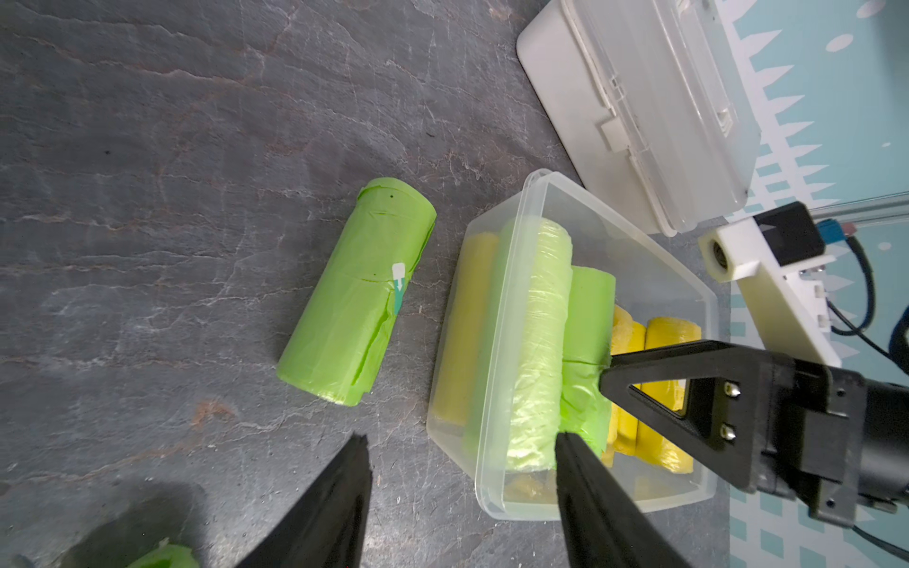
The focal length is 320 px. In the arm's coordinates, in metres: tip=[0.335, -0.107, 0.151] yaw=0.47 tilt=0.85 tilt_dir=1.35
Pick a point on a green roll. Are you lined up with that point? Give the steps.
Green roll: at (329, 363)
Spot straight below the gripper: (357, 399)
Gap right in the image: about -0.016 m
Gap up in the image: about 0.019 m
Image right, in the arm's axes = (cos(yaw), sin(yaw)) = (cos(0.47), sin(0.47)) = (0.892, 0.453)
Image up, in the arm's axes = (-sin(yaw), cos(yaw)) = (-0.453, 0.892)
Move = gap right * image right + gap up * image up = -0.016 * (0.892, 0.453) + 0.019 * (-0.453, 0.892) = (-0.023, 0.010) m
Goal = tip + move = (0.335, -0.107) + (-0.023, 0.010) = (0.312, -0.097) m
Distance to move = sqrt((-0.023)^2 + 0.010^2) = 0.025 m
Lined up (within 0.02 m)? 0.025 >= 0.02, so no
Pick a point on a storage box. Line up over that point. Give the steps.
Storage box: at (629, 66)
Spot straight below the gripper: (357, 399)
Gap right in the image: about 0.208 m
Gap up in the image: about 0.246 m
Image right, in the arm's axes = (cos(yaw), sin(yaw)) = (cos(0.47), sin(0.47)) = (0.892, 0.453)
Image up, in the arm's axes = (-sin(yaw), cos(yaw)) = (-0.453, 0.892)
Move = gap right * image right + gap up * image up = 0.208 * (0.892, 0.453) + 0.246 * (-0.453, 0.892) = (0.074, 0.314) m
Goal = tip + move = (0.335, -0.107) + (0.074, 0.314) = (0.409, 0.207) m
Distance to move = sqrt(0.074^2 + 0.314^2) = 0.323 m
Lined up to begin with (within 0.02 m)? 0.323 >= 0.02, so no
